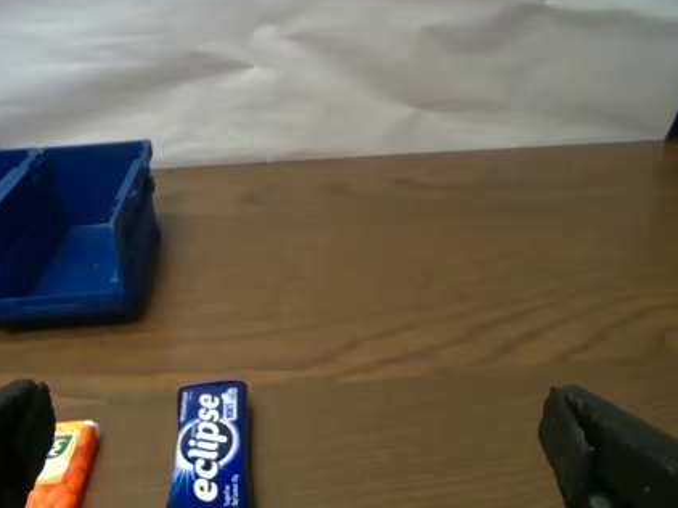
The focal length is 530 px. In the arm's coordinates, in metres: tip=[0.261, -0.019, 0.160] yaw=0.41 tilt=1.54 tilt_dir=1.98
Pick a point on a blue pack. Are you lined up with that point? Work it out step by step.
Blue pack: at (211, 462)
Going straight down, the gripper lands: below the image
Offset right in the image ≈ -0.050 m
Offset up in the image ≈ 0.088 m
Image right, in the arm's axes = (cos(yaw), sin(yaw)) = (cos(0.41), sin(0.41)) = (0.917, 0.399)
Image up, in the arm's axes = (-sin(yaw), cos(yaw)) = (-0.399, 0.917)
Move = offset right × image right + offset up × image up = -0.050 × (0.917, 0.399) + 0.088 × (-0.399, 0.917) = (-0.081, 0.061) m
Target = tip + move = (0.261, -0.019) + (-0.081, 0.061) = (0.180, 0.042) m
Distance to move = √((-0.081)² + 0.061²) = 0.101 m
Lined up (within 0.02 m)? 0.101 ≥ 0.02, so no
